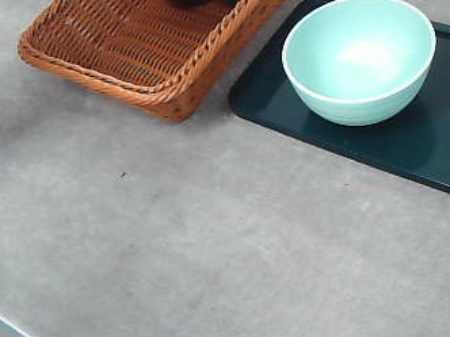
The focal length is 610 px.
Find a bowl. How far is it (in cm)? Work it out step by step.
Location: (357, 57)
Edge pixels: (296, 91), (430, 24)
Apparent span = √((430 − 296)² + (91 − 24)²) = 150 px
Actual span ≈ 12.0 cm
Distance from the camera = focal length × actual span ÷ apparent span = 610 × 12.0 ÷ 150 = 48.8 cm
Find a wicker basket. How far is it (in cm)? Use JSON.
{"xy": [110, 35], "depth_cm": 62.4}
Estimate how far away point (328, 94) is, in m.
0.526
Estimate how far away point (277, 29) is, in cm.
60.2
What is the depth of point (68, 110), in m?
0.590
